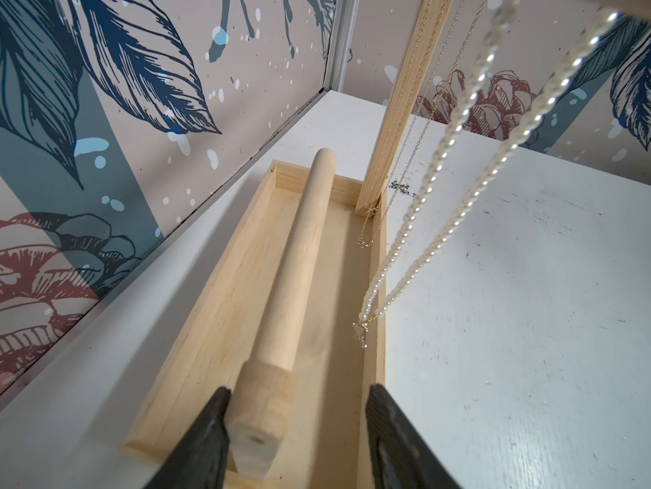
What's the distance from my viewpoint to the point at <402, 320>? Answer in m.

0.278m.

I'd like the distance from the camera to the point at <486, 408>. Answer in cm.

24.1cm.

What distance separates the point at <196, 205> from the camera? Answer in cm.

35.0cm.

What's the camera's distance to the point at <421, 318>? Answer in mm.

284mm.

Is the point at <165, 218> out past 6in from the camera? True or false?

True.

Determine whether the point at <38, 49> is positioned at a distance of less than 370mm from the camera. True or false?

True.

